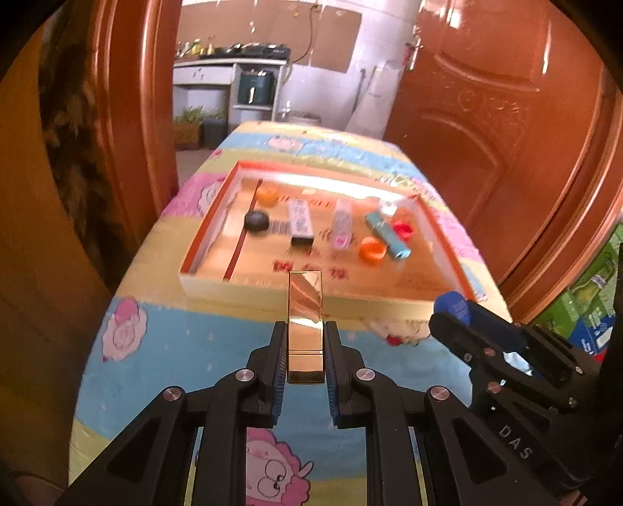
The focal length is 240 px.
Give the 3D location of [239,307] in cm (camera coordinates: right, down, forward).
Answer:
(-6.0, 3.6, 20.4)

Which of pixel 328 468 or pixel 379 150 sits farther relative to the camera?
pixel 379 150

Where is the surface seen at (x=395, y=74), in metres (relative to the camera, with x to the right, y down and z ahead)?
(0.554, -1.205, 1.071)

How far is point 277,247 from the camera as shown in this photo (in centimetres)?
25.7

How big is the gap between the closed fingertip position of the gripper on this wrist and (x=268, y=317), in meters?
0.08

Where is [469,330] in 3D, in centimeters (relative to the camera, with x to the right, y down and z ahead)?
(9.2, 3.6, 11.1)

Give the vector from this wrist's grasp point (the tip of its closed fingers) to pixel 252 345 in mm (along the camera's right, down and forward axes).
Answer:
(-44, 29, 53)

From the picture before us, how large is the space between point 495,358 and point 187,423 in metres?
0.14

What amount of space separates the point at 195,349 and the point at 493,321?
8.75 inches

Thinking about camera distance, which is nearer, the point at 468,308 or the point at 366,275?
the point at 468,308

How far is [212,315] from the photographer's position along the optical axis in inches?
7.59

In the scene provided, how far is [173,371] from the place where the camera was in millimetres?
152

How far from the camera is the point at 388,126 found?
0.97 m

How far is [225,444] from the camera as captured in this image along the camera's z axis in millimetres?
47

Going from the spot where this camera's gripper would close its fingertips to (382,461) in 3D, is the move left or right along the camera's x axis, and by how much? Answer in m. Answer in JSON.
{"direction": "right", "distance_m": 0.019}

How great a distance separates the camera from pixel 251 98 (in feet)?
4.68

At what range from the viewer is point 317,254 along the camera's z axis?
0.26m

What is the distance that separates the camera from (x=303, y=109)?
1.79 m

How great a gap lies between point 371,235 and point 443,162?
0.66 meters

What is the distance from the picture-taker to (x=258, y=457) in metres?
0.12

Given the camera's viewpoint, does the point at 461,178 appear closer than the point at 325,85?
Yes

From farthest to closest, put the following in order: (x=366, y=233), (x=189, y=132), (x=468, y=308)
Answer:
(x=189, y=132) → (x=366, y=233) → (x=468, y=308)

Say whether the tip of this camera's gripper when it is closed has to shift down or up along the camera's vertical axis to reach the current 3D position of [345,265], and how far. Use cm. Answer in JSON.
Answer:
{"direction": "up", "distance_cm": 3.6}

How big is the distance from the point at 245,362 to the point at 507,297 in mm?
752

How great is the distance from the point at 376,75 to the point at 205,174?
1544 millimetres

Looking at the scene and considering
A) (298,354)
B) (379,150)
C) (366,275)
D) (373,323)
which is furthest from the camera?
(379,150)

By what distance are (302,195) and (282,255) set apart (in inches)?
5.27
